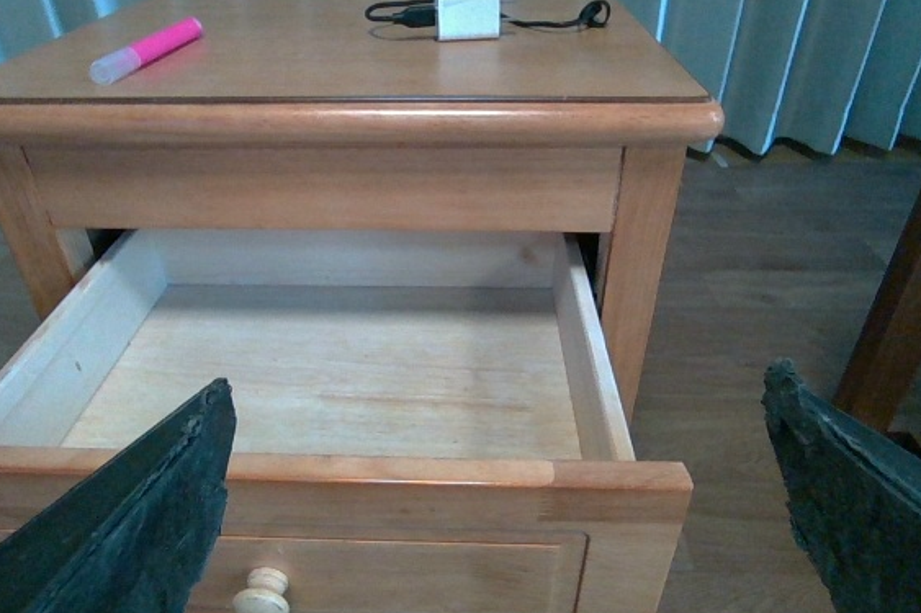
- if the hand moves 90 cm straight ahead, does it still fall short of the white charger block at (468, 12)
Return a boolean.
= false
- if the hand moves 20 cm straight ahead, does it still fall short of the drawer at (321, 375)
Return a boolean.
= true
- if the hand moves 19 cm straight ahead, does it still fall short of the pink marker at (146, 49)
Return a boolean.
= true
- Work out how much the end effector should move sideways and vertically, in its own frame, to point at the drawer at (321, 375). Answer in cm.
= left by 9.0 / down by 23.8
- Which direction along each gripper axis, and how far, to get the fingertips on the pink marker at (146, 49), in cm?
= left by 20.7 / down by 3.3 / forward by 37.4
